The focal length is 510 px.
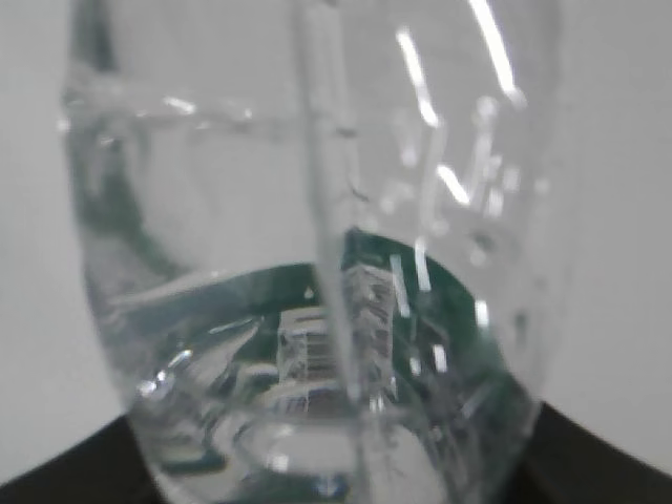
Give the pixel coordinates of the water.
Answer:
(314, 420)

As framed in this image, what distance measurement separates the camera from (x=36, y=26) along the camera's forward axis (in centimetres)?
36.6

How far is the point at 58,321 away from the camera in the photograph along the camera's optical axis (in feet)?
1.139

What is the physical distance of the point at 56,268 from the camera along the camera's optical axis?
0.353 metres

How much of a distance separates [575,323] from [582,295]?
1.7 cm

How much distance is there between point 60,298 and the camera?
1.153ft

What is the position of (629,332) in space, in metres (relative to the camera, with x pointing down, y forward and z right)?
(0.055, 0.290, 0.162)

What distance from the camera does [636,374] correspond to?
286 mm

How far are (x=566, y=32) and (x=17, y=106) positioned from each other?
0.353m

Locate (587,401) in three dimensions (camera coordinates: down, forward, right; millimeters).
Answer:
(93, 287, 138)

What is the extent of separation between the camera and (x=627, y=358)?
28.8cm

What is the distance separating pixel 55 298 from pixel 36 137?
11.0 centimetres

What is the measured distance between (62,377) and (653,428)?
0.358 metres

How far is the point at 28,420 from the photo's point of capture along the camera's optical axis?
30.9 cm

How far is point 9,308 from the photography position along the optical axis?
306 mm

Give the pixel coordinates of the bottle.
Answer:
(314, 210)
